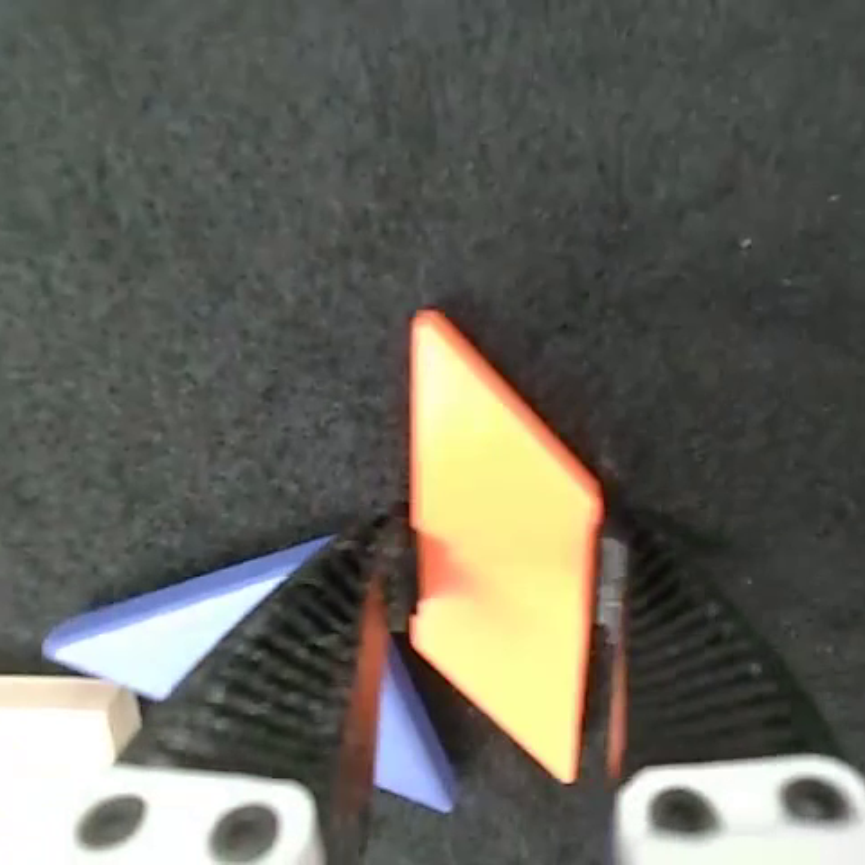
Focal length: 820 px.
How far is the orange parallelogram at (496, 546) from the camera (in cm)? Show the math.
True size: about 2.6 cm
Edges: (418, 546), (597, 546)
Size in pixels = 597 - 418 = 179 px
Distance from the camera = focal length * true size / size in pixels = 820 * 2.6 / 179 = 11.9 cm
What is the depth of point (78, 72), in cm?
10.3
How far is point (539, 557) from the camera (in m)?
0.120
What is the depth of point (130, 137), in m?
0.105
